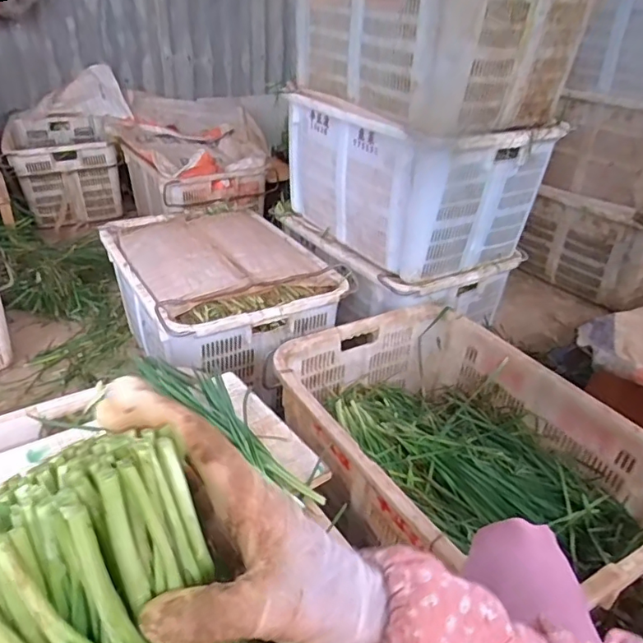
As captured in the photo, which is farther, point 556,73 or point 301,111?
point 301,111

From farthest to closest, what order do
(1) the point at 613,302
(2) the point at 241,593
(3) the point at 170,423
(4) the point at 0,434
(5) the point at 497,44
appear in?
1. (1) the point at 613,302
2. (5) the point at 497,44
3. (4) the point at 0,434
4. (3) the point at 170,423
5. (2) the point at 241,593

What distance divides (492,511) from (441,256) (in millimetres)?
690

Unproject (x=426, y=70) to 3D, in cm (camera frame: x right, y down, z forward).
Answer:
(22.7, -54.8, 119.9)

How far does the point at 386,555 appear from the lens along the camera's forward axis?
29.3 cm

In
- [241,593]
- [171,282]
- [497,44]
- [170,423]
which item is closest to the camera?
[241,593]

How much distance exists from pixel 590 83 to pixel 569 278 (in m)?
0.826

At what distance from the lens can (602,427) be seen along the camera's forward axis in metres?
1.036

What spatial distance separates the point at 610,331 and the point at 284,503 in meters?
1.179

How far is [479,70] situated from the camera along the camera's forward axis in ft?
3.891

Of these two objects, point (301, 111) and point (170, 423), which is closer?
point (170, 423)

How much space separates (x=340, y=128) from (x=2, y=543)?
4.728 ft

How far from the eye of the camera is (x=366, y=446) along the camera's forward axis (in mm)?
1021

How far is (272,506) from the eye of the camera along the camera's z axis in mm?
252

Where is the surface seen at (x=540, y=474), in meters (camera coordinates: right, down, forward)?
(0.415, 0.293, 1.021)

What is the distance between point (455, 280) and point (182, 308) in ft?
2.444

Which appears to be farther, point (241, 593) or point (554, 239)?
point (554, 239)

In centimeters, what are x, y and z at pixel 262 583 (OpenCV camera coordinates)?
(-2.6, 11.5, 22.8)

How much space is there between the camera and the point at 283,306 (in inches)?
49.98

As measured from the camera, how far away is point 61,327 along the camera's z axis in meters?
1.884

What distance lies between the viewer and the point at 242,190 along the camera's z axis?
2.454 meters

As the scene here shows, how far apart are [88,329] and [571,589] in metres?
1.757

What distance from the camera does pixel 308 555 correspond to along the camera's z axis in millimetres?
249
